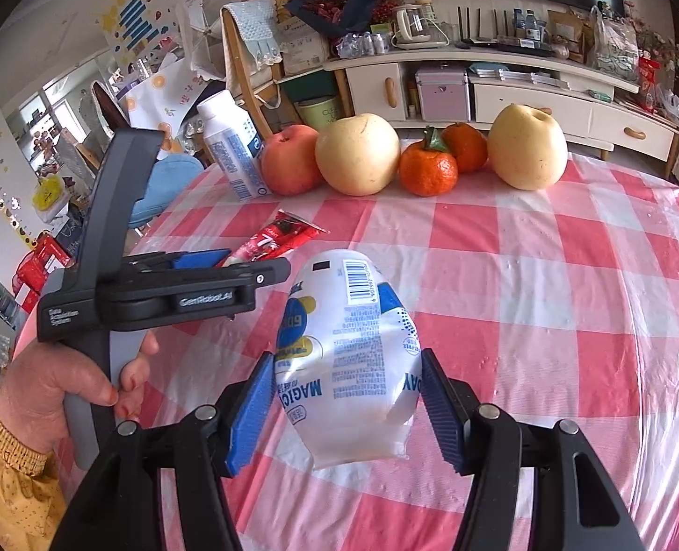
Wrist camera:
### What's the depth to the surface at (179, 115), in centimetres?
Around 105 cm.

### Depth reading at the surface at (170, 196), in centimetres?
Around 64 cm.

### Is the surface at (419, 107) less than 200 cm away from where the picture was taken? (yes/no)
Yes.

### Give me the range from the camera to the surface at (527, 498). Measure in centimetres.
Around 9 cm.

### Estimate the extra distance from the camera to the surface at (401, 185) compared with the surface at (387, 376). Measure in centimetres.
Around 17 cm.

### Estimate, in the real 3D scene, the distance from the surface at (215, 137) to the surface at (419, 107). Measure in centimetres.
Around 115 cm.

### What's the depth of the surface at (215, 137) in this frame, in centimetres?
Around 26 cm.

